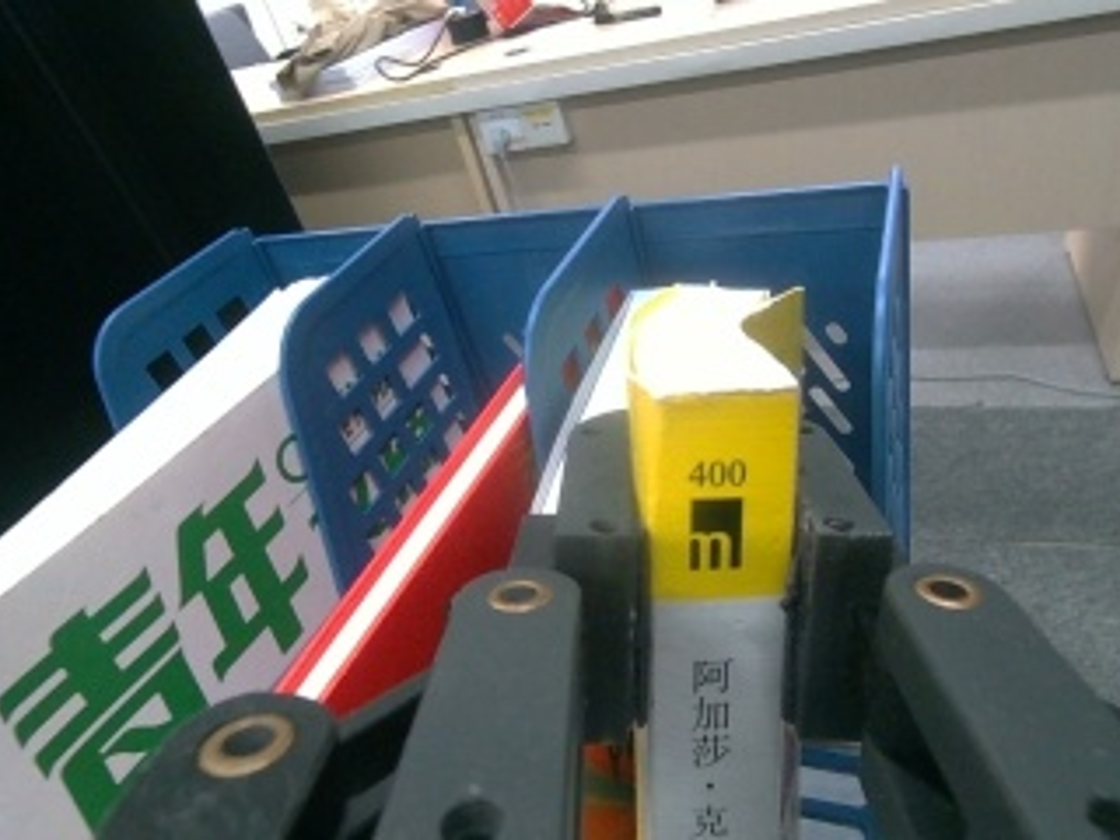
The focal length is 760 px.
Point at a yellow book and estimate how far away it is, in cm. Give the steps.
Position in the image: (712, 799)
Edges: (649, 563), (789, 563)
Size in pixels = 789 - 649 = 140 px
Actual size ≈ 1.5 cm
Depth = focal length × actual size / size in pixels = 760 × 1.5 / 140 = 8.1 cm
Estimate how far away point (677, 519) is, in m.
0.08
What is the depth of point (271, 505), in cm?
22.1
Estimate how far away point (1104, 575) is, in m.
1.12
